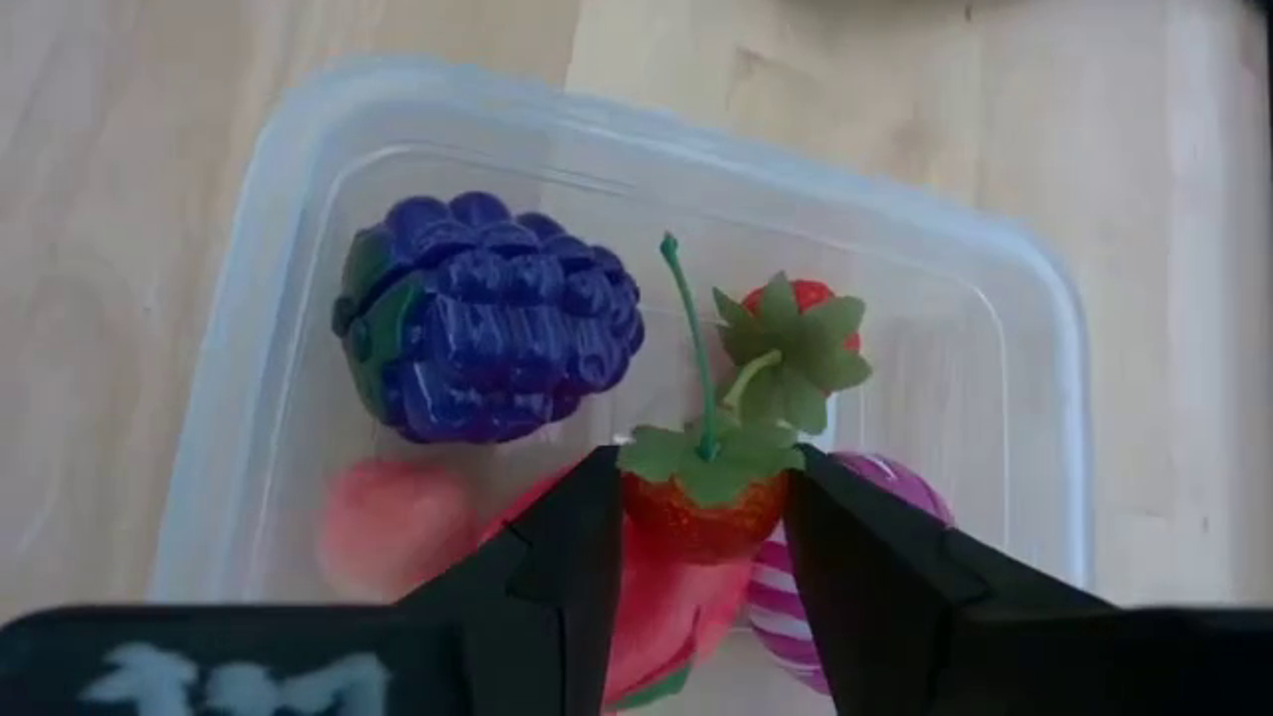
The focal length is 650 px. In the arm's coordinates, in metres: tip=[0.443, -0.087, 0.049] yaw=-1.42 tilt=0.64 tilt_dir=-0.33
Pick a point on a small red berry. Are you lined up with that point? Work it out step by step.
Small red berry: at (693, 514)
Going straight down, the gripper lands at: (700, 471)
Gap right in the image ≈ -0.007 m
Gap up in the image ≈ -0.006 m
Image right, in the arm's axes = (cos(yaw), sin(yaw)) = (cos(-1.42), sin(-1.42)) = (0.150, -0.989)
Image up, in the arm's axes = (-sin(yaw), cos(yaw)) = (0.989, 0.150)
Move = gap right × image right + gap up × image up = -0.007 × (0.150, -0.989) + (-0.006) × (0.989, 0.150) = (-0.007, 0.006) m
Goal = tip + move = (0.443, -0.087) + (-0.007, 0.006) = (0.436, -0.081) m
Length of the move = √((-0.007)² + 0.006²) = 0.009 m
Lined up (within 0.02 m)? 0.009 < 0.02, so yes
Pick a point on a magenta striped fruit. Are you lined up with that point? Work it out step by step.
Magenta striped fruit: at (782, 609)
Going straight down, the gripper lands at: (700, 471)
Gap right in the image ≈ 0.028 m
Gap up in the image ≈ -0.028 m
Image right, in the arm's axes = (cos(yaw), sin(yaw)) = (cos(-1.42), sin(-1.42)) = (0.150, -0.989)
Image up, in the arm's axes = (-sin(yaw), cos(yaw)) = (0.989, 0.150)
Move = gap right × image right + gap up × image up = 0.028 × (0.150, -0.989) + (-0.028) × (0.989, 0.150) = (-0.023, -0.032) m
Goal = tip + move = (0.443, -0.087) + (-0.023, -0.032) = (0.420, -0.119) m
Length of the move = √((-0.023)² + (-0.032)²) = 0.039 m
Lined up (within 0.02 m)? 0.039 ≥ 0.02, so no
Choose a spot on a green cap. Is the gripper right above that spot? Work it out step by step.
Green cap: at (798, 331)
Going straight down, the gripper lands at: (700, 471)
Gap right in the image ≈ 0.035 m
Gap up in the image ≈ 0.033 m
Image right, in the arm's axes = (cos(yaw), sin(yaw)) = (cos(-1.42), sin(-1.42)) = (0.150, -0.989)
Image up, in the arm's axes = (-sin(yaw), cos(yaw)) = (0.989, 0.150)
Move = gap right × image right + gap up × image up = 0.035 × (0.150, -0.989) + 0.033 × (0.989, 0.150) = (0.038, -0.030) m
Goal = tip + move = (0.443, -0.087) + (0.038, -0.030) = (0.481, -0.117) m
Length of the move = √(0.038² + (-0.030)²) = 0.048 m
Lined up (within 0.02 m)? 0.048 ≥ 0.02, so no
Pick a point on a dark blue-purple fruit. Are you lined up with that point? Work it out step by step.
Dark blue-purple fruit: at (488, 315)
Going straight down, the gripper lands at: (700, 471)
Gap right in the image ≈ -0.036 m
Gap up in the image ≈ 0.026 m
Image right, in the arm's axes = (cos(yaw), sin(yaw)) = (cos(-1.42), sin(-1.42)) = (0.150, -0.989)
Image up, in the arm's axes = (-sin(yaw), cos(yaw)) = (0.989, 0.150)
Move = gap right × image right + gap up × image up = -0.036 × (0.150, -0.989) + 0.026 × (0.989, 0.150) = (0.020, 0.040) m
Goal = tip + move = (0.443, -0.087) + (0.020, 0.040) = (0.463, -0.047) m
Length of the move = √(0.020² + 0.040²) = 0.045 m
Lined up (within 0.02 m)? 0.045 ≥ 0.02, so no
